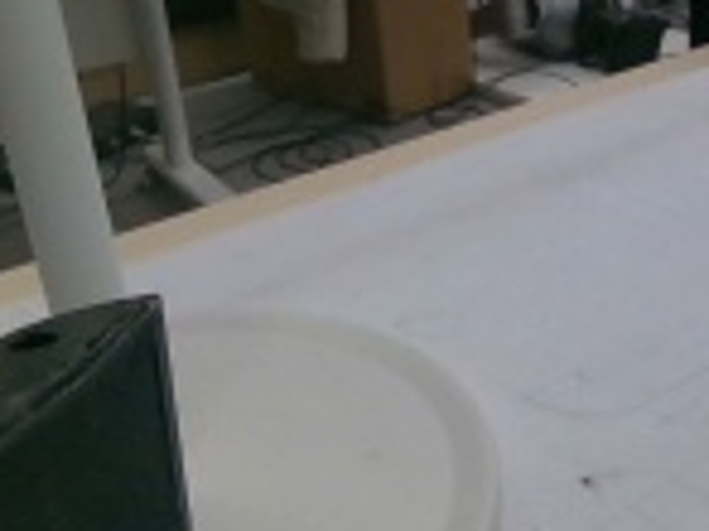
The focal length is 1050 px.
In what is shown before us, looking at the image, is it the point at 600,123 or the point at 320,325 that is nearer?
the point at 320,325

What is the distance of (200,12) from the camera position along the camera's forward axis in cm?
273.7

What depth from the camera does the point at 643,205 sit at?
0.477m

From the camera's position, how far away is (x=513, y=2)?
2.665 m

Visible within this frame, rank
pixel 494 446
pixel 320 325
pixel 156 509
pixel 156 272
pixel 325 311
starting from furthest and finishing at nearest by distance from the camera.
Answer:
pixel 156 272
pixel 325 311
pixel 320 325
pixel 494 446
pixel 156 509

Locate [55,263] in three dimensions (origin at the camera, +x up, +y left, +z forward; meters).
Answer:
(0.000, 0.069, 0.267)

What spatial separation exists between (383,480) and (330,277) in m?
0.154

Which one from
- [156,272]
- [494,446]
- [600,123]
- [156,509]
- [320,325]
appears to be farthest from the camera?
[600,123]

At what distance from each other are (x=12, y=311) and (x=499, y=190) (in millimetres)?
219

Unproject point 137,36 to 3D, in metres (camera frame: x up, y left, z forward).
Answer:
(0.419, 0.381, 2.037)

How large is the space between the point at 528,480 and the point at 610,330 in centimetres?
9.2

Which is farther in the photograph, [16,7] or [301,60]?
[301,60]

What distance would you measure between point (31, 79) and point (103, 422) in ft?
0.588

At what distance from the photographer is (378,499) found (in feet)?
0.961

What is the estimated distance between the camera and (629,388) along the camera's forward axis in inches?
13.56

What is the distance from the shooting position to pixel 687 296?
396 mm

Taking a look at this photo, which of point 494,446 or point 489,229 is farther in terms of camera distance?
point 489,229

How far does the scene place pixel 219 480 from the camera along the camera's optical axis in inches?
12.19

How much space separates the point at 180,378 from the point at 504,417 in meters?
0.107

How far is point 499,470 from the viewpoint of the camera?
0.984ft

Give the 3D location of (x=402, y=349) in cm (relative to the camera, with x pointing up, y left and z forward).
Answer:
(-2.9, -1.8, 36.2)

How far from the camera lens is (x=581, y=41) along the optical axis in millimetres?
2643

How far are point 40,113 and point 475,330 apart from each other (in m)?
0.189
